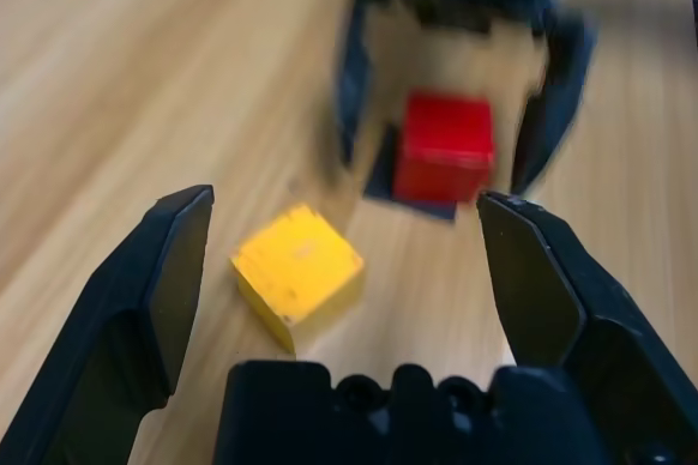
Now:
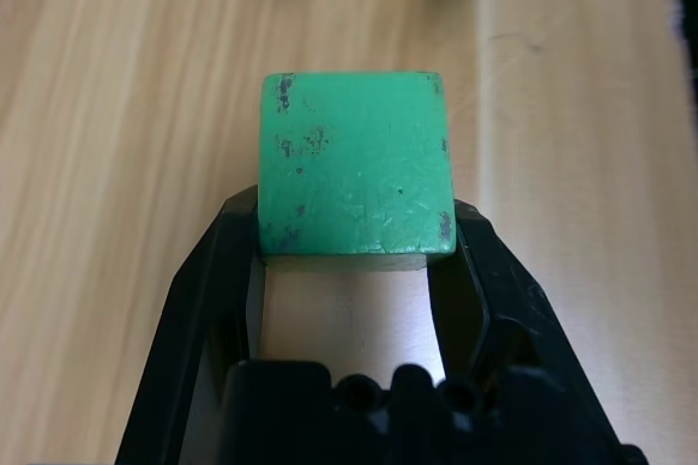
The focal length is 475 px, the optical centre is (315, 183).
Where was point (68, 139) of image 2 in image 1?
[220, 86]
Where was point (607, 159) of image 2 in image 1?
[633, 186]
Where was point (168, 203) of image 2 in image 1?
[285, 140]
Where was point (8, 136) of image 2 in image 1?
[177, 75]
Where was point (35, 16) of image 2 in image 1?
[216, 11]
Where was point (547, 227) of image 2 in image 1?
[579, 219]
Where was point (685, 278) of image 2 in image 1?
[691, 280]
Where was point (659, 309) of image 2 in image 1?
[666, 296]
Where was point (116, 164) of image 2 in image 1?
[252, 109]
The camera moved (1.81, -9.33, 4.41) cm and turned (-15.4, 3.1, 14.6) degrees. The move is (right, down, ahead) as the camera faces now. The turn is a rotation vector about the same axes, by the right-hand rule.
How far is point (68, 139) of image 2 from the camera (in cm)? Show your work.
Same point in image 1: (220, 86)
Lens distortion: small
With the camera's turn undone = (220, 86) rotated by (15.4, -3.1, -14.6) degrees = (142, -24)
Parallax in y = -24 − 139 = -163 px
Pixels from centre = -24 − 183 = -207 px
Depth = (focal length × move down − pixels from centre × move ahead) / parallax = (475 × (-9.33) − (-207) × 4.41) / (-163) = (-4431.75 − (-912.87)) / (-163) = -3518.88 / (-163) = 21.6 cm
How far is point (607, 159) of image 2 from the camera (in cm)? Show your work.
Same point in image 1: (633, 186)
Lens distortion: small
With the camera's turn undone = (633, 186) rotated by (15.4, -3.1, -14.6) degrees = (588, -22)
Parallax in y = -22 − 159 = -181 px
Pixels from centre = -22 − 183 = -205 px
Depth = (focal length × move down − pixels from centre × move ahead) / parallax = (475 × (-9.33) − (-205) × 4.41) / (-181) = (-4431.75 − (-904.05)) / (-181) = -3527.7 / (-181) = 19.5 cm
